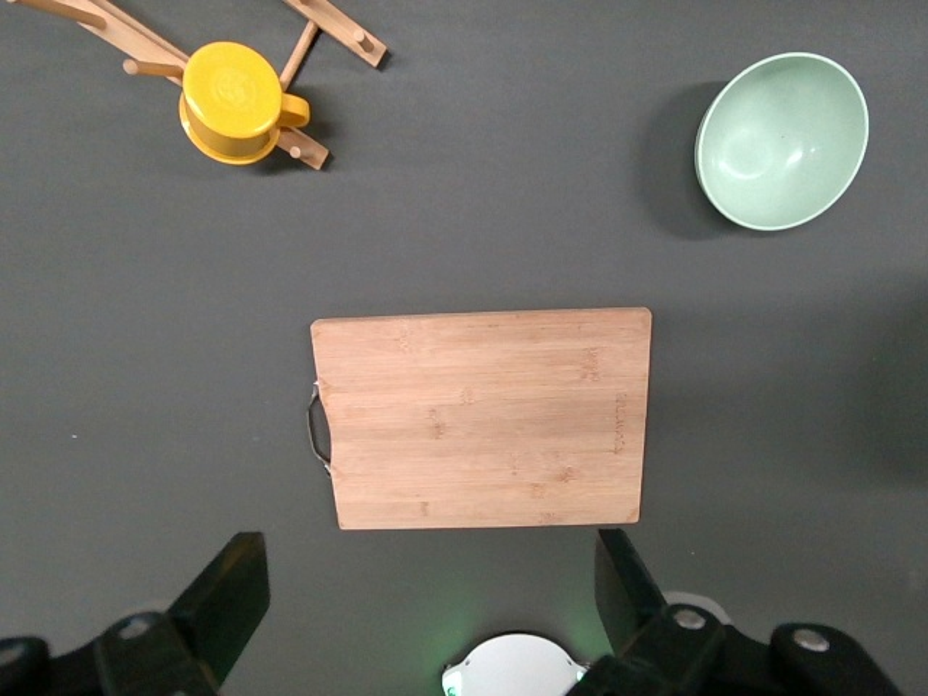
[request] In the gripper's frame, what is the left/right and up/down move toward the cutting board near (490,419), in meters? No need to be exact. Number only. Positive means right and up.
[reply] [0.03, -0.04]
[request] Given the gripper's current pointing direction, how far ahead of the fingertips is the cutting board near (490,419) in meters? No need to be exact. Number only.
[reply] 0.41
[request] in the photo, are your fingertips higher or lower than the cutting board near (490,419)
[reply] lower
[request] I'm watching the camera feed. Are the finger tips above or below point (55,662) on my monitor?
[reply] above
